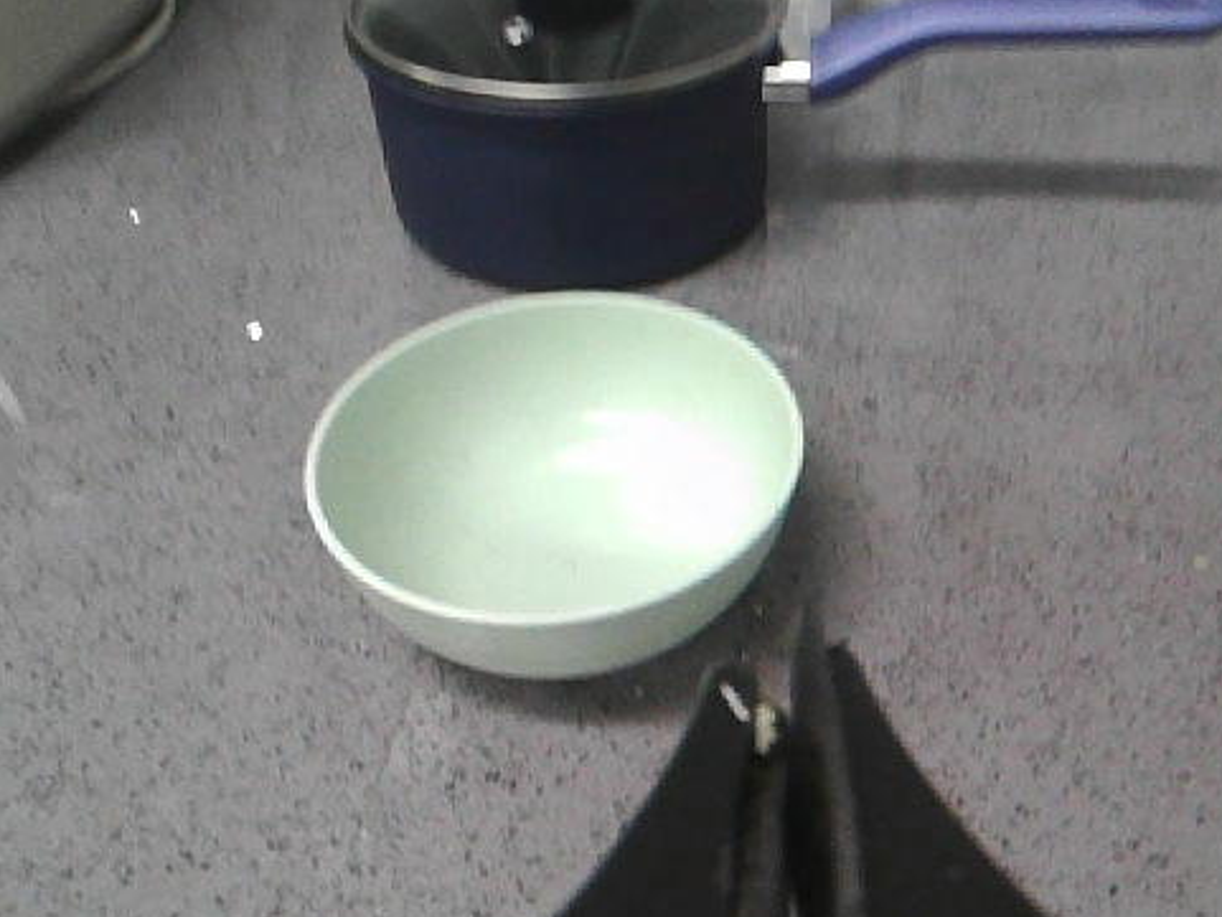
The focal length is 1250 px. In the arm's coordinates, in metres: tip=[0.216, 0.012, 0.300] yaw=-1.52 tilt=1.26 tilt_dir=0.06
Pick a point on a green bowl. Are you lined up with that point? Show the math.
Green bowl: pixel (552, 478)
Going straight down, the gripper lands: below the image
Gap right in the image ≈ -0.077 m
Gap up in the image ≈ 0.231 m
Image right, in the arm's axes = (cos(yaw), sin(yaw)) = (cos(-1.52), sin(-1.52)) = (0.051, -0.999)
Image up, in the arm's axes = (-sin(yaw), cos(yaw)) = (0.999, 0.051)
Move = gap right × image right + gap up × image up = -0.077 × (0.051, -0.999) + 0.231 × (0.999, 0.051) = (0.227, 0.089) m
New position = tip + move = (0.216, 0.012) + (0.227, 0.089) = (0.443, 0.101) m
Distance to move = √(0.227² + 0.089²) = 0.244 m
Lined up (within 0.02 m)? 0.244 ≥ 0.02, so no
